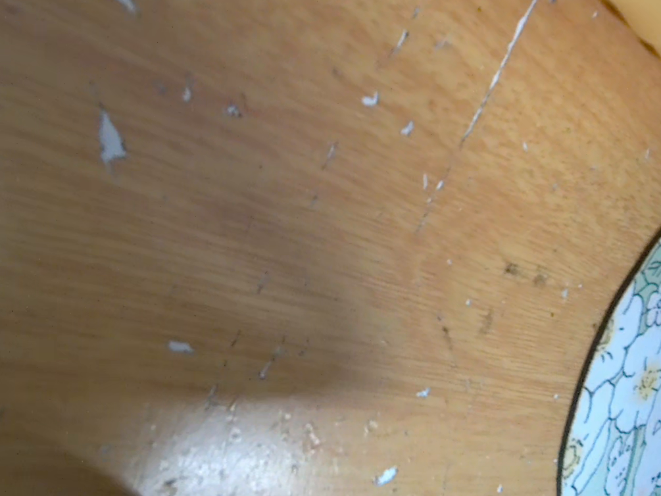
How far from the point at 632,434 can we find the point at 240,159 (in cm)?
21.7

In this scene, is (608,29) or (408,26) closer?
(408,26)

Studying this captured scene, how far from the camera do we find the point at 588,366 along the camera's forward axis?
0.174 m

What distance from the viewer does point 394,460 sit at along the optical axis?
12.7 centimetres

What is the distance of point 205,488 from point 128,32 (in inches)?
3.46

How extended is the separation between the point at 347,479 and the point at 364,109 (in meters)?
0.090

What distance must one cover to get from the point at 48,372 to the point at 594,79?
0.159 m

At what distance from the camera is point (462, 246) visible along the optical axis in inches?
4.93

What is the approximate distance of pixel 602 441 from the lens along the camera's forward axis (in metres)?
0.192

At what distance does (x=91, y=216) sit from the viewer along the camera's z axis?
0.075m

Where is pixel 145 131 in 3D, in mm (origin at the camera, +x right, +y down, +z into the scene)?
(-33, -19, 78)

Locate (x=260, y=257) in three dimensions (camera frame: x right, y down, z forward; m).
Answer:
(-0.015, 0.002, 0.093)

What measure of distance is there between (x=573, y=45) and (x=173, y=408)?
13.7 cm

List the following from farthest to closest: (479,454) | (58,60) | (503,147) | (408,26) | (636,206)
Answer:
(636,206)
(479,454)
(503,147)
(408,26)
(58,60)

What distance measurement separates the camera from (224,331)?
91 millimetres

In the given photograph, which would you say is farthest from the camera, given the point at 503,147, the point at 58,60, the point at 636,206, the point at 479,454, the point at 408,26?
the point at 636,206

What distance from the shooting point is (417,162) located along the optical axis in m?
0.111

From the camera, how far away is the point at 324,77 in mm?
95

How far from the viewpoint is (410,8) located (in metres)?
0.103

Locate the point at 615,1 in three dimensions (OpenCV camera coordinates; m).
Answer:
(0.077, -0.062, 0.134)

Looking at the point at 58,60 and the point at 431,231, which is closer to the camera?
the point at 58,60

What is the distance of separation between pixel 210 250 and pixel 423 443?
0.290ft

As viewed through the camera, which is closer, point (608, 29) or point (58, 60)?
point (58, 60)
